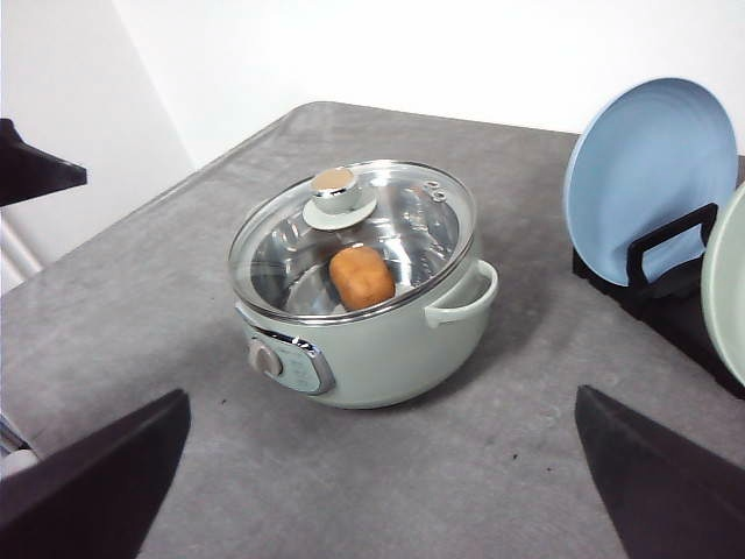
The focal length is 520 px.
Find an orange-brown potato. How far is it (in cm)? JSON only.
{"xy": [362, 277], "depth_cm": 50.7}
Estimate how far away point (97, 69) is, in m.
1.352
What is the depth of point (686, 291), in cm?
52.0
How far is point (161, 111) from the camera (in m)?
1.511
